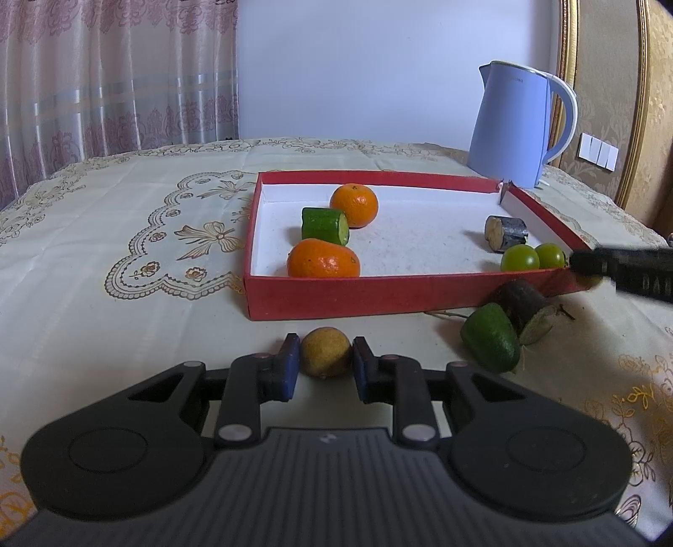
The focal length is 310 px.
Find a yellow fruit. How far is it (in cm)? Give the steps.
Position in the image: (326, 351)
Endpoints: (325, 327), (325, 378)
Size in pixels = 378 - 327 = 51 px
Physical size ≈ 2.5 cm
Depth = focal length · physical size / size in pixels = 310 · 2.5 / 51 = 15.2 cm
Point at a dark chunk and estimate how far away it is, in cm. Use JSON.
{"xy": [505, 234], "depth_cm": 25.6}
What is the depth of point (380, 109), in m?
1.056
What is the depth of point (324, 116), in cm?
112.6
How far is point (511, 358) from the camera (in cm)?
14.8
